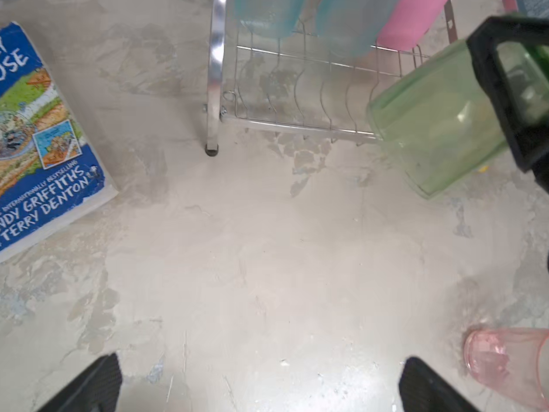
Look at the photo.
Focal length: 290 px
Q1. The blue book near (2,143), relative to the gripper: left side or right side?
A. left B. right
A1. A

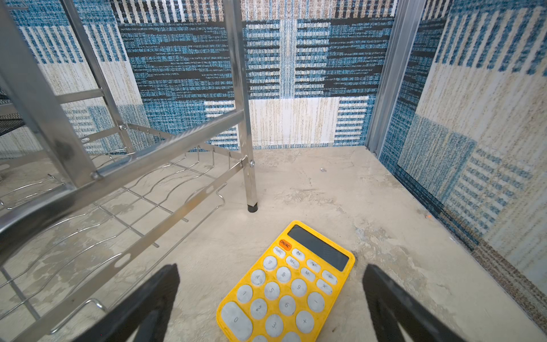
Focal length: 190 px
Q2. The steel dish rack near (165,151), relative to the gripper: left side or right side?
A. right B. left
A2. B

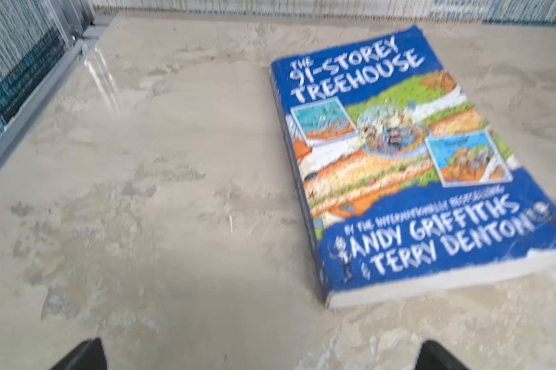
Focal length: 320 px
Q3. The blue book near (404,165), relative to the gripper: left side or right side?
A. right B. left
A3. A

